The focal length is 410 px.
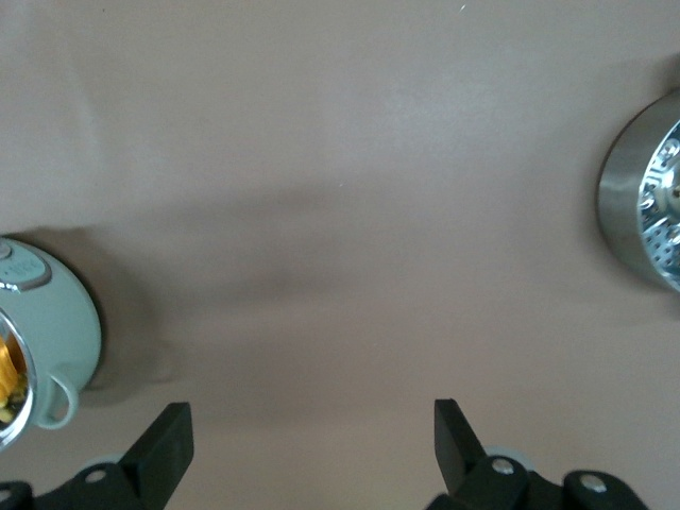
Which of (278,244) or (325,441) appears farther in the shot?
(325,441)

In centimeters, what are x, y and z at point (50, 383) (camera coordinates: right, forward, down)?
(-32.3, 45.0, 14.0)

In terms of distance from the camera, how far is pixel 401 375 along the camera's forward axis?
0.554 metres

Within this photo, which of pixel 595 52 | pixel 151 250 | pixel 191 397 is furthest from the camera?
pixel 191 397

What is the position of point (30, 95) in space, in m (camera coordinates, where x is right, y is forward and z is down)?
(-0.375, 0.489, -0.194)

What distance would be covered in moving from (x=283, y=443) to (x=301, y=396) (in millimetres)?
83

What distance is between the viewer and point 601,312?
1.701 ft

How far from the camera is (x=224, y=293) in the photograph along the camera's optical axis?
21.24 inches

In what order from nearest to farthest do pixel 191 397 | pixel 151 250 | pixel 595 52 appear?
pixel 595 52 < pixel 151 250 < pixel 191 397

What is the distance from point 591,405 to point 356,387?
0.318 metres

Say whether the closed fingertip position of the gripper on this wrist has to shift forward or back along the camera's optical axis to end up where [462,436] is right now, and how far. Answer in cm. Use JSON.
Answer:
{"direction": "back", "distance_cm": 4.4}

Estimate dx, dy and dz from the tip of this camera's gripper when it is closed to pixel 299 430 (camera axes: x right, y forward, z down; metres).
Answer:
(-0.051, 0.420, 0.189)

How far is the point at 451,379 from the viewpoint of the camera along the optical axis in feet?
1.811

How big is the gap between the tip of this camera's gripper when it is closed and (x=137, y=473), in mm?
69

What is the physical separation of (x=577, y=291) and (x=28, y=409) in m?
0.652

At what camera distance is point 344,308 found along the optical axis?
536mm

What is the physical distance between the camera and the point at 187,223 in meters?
0.519

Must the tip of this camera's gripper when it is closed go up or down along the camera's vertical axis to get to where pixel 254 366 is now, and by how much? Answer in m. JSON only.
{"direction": "down", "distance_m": 0.090}

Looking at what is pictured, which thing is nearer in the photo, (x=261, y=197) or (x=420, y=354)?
(x=261, y=197)

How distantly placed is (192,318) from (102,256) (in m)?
0.142

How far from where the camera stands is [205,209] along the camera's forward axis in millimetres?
513

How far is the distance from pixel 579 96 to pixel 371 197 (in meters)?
0.259

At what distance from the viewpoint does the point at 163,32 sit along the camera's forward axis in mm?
465

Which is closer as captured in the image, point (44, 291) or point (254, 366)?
point (44, 291)

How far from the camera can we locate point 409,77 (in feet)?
1.518

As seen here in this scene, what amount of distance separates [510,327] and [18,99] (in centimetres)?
67.1

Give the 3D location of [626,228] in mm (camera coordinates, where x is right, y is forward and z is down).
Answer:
(307, 440, -30)
